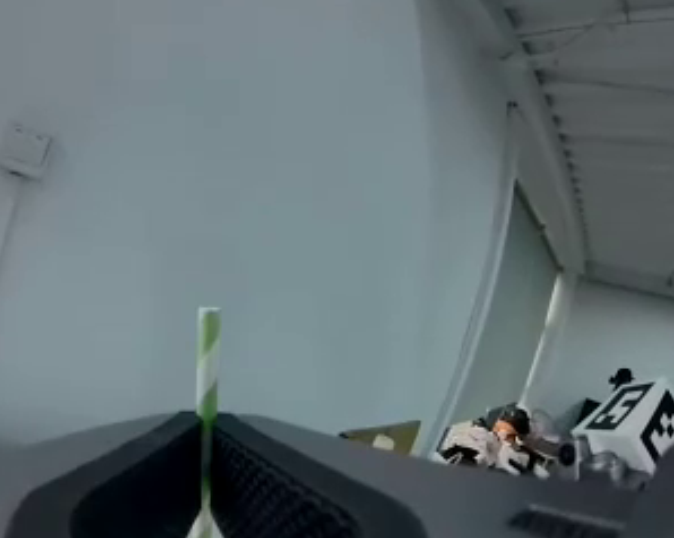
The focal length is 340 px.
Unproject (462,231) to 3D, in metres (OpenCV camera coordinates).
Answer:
(0.554, -0.158, 1.567)

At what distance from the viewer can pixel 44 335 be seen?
42.4cm

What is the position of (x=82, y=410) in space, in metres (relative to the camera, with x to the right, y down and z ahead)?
(-0.453, 0.282, 0.491)

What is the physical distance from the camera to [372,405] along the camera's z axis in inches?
49.12

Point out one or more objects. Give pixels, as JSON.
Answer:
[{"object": "green-and-white striped paper straw", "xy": [206, 374]}]

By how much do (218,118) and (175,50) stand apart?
0.519ft

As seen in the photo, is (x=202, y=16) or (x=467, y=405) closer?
(x=202, y=16)

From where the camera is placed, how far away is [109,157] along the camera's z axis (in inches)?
18.37

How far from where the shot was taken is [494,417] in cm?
383.4

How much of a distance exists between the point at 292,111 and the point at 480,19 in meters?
1.20

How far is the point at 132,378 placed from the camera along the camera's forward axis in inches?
22.07

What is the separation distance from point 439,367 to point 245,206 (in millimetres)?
1311

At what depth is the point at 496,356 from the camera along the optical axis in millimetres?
3191

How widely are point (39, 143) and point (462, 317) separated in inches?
70.57

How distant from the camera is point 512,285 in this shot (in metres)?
3.15

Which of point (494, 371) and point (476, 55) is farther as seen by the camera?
point (494, 371)

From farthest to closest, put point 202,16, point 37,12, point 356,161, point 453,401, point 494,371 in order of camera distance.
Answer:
point 494,371, point 453,401, point 356,161, point 202,16, point 37,12

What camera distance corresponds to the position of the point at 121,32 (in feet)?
1.43
